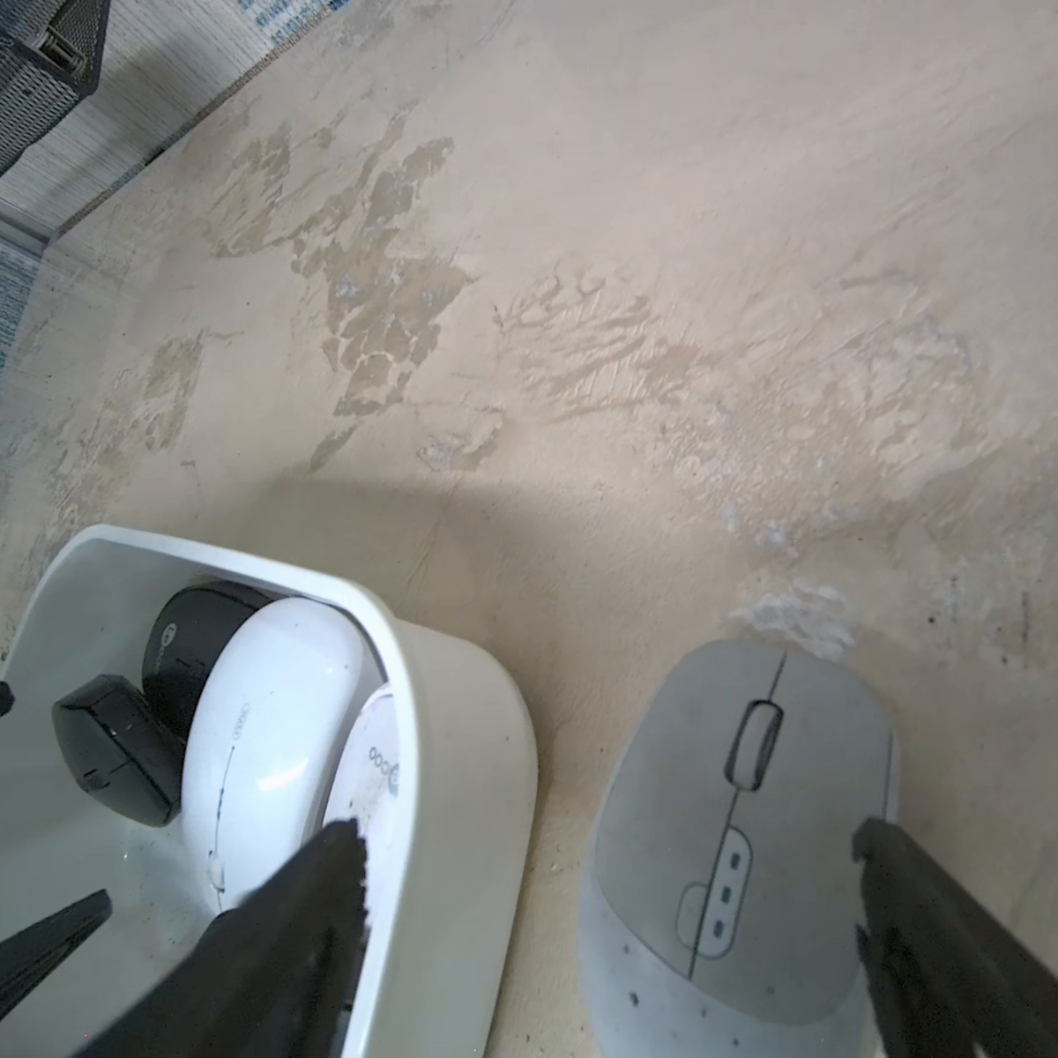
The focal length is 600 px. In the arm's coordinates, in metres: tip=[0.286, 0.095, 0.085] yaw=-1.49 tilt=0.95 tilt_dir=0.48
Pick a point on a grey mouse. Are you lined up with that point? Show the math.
Grey mouse: pixel (721, 912)
Spot straight below the gripper: (694, 844)
Gap right in the picture ≈ 0.005 m
Gap up in the picture ≈ -0.011 m
Picture right, in the arm's axes = (cos(yaw), sin(yaw)) = (cos(-1.49), sin(-1.49)) = (0.081, -0.997)
Picture up, in the arm's axes = (-sin(yaw), cos(yaw)) = (0.997, 0.081)
Move = gap right × picture right + gap up × picture up = 0.005 × (0.081, -0.997) + (-0.011) × (0.997, 0.081) = (-0.011, -0.006) m
New position = tip + move = (0.286, 0.095) + (-0.011, -0.006) = (0.275, 0.089) m
Distance to move = √((-0.011)² + (-0.006)²) = 0.013 m
Lined up (within 0.02 m)? 0.013 < 0.02, so yes
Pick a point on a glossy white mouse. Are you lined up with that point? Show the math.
Glossy white mouse: pixel (293, 681)
Spot straight below the gripper: (694, 844)
Gap right in the picture ≈ -0.145 m
Gap up in the picture ≈ 0.040 m
Picture right, in the arm's axes = (cos(yaw), sin(yaw)) = (cos(-1.49), sin(-1.49)) = (0.081, -0.997)
Picture up, in the arm's axes = (-sin(yaw), cos(yaw)) = (0.997, 0.081)
Move = gap right × picture right + gap up × picture up = -0.145 × (0.081, -0.997) + 0.040 × (0.997, 0.081) = (0.028, 0.148) m
New position = tip + move = (0.286, 0.095) + (0.028, 0.148) = (0.314, 0.243) m
Distance to move = √(0.028² + 0.148²) = 0.151 m
Lined up (within 0.02 m)? 0.151 ≥ 0.02, so no
